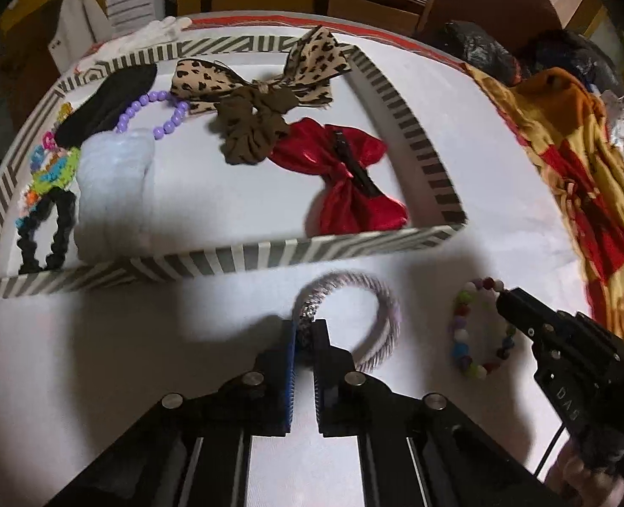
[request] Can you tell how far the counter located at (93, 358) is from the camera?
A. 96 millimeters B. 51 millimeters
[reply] A
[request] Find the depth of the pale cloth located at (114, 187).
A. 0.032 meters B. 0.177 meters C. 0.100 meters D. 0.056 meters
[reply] C
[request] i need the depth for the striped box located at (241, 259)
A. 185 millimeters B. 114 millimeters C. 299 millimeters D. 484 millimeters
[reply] B
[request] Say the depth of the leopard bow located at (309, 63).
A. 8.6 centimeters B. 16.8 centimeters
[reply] B
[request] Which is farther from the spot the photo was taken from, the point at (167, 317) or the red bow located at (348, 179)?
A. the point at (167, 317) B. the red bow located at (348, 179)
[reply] B
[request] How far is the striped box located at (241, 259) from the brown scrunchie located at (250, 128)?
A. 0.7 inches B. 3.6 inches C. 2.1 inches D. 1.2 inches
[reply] B
